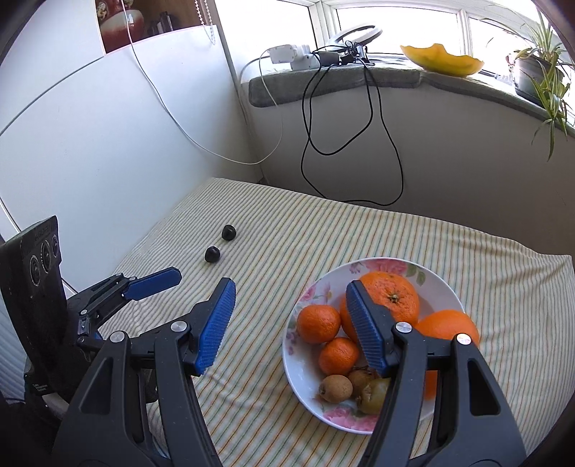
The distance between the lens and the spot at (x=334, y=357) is 0.155 meters.
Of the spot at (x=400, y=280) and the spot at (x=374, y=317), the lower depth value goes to the spot at (x=374, y=317).
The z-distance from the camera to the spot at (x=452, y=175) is 0.371 meters.
